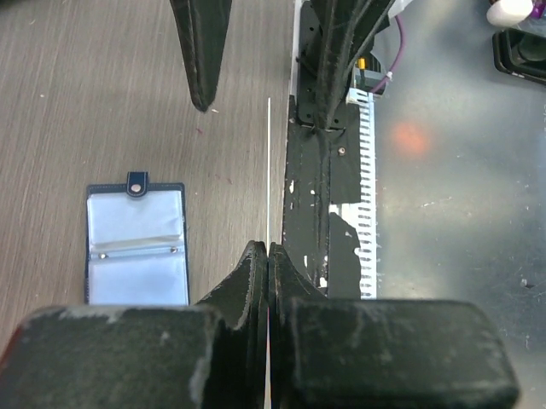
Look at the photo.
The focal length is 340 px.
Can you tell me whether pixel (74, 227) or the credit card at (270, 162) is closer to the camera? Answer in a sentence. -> Checking pixel (74, 227) against the credit card at (270, 162), the one with less depth is pixel (74, 227).
